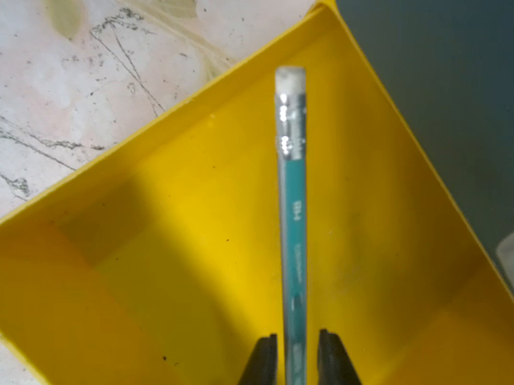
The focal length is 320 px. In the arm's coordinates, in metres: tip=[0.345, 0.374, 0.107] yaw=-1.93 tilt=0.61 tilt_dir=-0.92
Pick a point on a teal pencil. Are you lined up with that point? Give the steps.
Teal pencil: at (294, 213)
Spot straight below the gripper: (296, 353)
Offset right in the picture ≈ -0.007 m
Offset up in the picture ≈ 0.040 m
Picture right, in the arm's axes = (cos(yaw), sin(yaw)) = (cos(-1.93), sin(-1.93)) = (-0.352, -0.936)
Picture up, in the arm's axes = (-sin(yaw), cos(yaw)) = (0.936, -0.352)
Move = offset right × picture right + offset up × picture up = -0.007 × (-0.352, -0.936) + 0.040 × (0.936, -0.352) = (0.040, -0.008) m
Goal = tip + move = (0.345, 0.374) + (0.040, -0.008) = (0.385, 0.366) m
Length of the move = √(0.040² + (-0.008)²) = 0.041 m
Lined up (within 0.02 m)? 0.041 ≥ 0.02, so no
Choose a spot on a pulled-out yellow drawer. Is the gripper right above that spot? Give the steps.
Pulled-out yellow drawer: at (48, 287)
Spot straight below the gripper: (296, 353)
Offset right in the picture ≈ -0.079 m
Offset up in the picture ≈ 0.011 m
Picture right, in the arm's axes = (cos(yaw), sin(yaw)) = (cos(-1.93), sin(-1.93)) = (-0.352, -0.936)
Picture up, in the arm's axes = (-sin(yaw), cos(yaw)) = (0.936, -0.352)
Move = offset right × picture right + offset up × picture up = -0.079 × (-0.352, -0.936) + 0.011 × (0.936, -0.352) = (0.038, 0.070) m
Goal = tip + move = (0.345, 0.374) + (0.038, 0.070) = (0.383, 0.444) m
Length of the move = √(0.038² + 0.070²) = 0.080 m
Lined up (within 0.02 m)? 0.080 ≥ 0.02, so no
